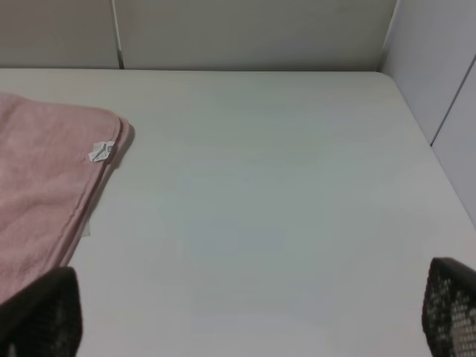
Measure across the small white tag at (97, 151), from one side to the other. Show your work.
Real size ~ 2.4 cm
Edges: (90, 152), (110, 151)
Size in pixels = sqrt((110 - 90)**2 + (152 - 151)**2) = 20 px
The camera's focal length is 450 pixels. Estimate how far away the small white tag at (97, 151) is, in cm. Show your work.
Distance = focal length * real size / size in pixels = 450 * 2.4 / 20 = 54.0 cm
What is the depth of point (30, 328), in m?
0.087
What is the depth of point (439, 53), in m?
0.578
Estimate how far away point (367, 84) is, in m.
0.694
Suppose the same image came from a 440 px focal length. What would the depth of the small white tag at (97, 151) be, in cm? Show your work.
Distance = focal length * real size / size in pixels = 440 * 2.4 / 20 = 52.8 cm
